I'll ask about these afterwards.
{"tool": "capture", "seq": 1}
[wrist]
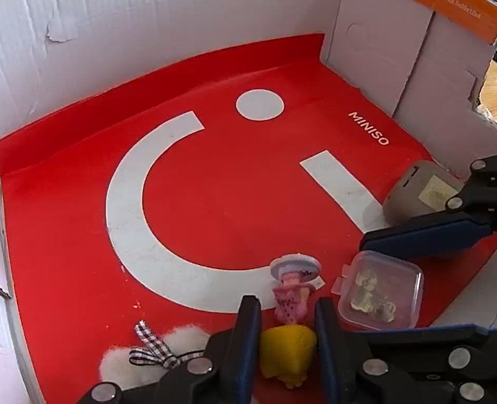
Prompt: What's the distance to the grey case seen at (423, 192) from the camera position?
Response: around 0.142 m

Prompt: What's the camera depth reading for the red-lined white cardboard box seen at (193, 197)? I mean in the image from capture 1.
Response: around 0.163 m

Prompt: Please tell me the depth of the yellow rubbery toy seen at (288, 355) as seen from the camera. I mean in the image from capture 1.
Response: around 0.098 m

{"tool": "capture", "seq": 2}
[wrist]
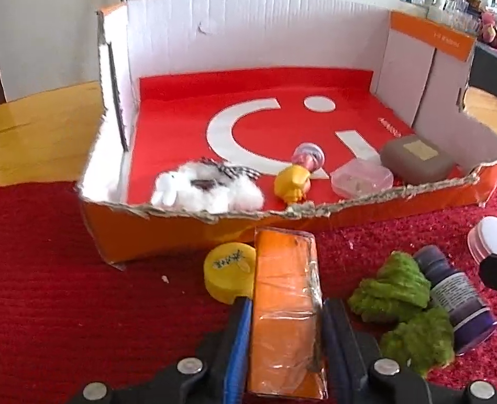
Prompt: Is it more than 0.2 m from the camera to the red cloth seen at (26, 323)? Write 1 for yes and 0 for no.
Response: 0

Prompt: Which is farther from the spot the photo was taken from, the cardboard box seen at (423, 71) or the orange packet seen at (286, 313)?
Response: the cardboard box

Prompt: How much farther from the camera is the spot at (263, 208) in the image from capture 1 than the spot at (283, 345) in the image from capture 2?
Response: 0.055 m

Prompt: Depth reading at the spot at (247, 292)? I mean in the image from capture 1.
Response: around 0.132 m

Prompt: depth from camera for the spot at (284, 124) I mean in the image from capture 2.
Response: around 0.277 m

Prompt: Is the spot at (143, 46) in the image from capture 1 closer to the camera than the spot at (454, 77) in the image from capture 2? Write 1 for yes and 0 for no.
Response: 1

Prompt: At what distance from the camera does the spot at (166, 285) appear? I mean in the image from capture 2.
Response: around 0.153 m

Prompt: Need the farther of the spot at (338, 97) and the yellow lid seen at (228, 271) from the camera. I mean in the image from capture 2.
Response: the spot at (338, 97)

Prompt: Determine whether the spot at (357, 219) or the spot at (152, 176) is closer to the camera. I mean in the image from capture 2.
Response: the spot at (357, 219)

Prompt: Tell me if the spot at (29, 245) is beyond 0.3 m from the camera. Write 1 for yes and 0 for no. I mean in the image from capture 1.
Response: 0

